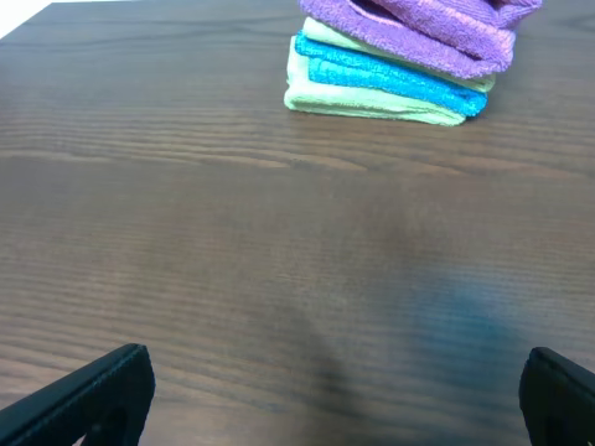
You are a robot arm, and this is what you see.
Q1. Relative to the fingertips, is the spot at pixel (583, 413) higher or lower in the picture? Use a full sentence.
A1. In the picture, the spot at pixel (583, 413) appears lower than the fingertips.

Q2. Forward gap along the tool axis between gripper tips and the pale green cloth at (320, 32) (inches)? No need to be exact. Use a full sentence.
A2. Along the gripper's pointing direction, the pale green cloth at (320, 32) lies ahead of the fingertips by 10 in.

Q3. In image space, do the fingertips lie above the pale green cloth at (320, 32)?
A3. No.

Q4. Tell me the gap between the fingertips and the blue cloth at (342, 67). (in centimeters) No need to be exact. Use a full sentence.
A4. The distance from the fingertips to the blue cloth at (342, 67) is 28 cm.

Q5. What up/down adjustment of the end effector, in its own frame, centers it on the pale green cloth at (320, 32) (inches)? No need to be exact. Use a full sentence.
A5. The up/down offset of the pale green cloth at (320, 32) from the tool axis, in the gripper's frame, is 3 in up.

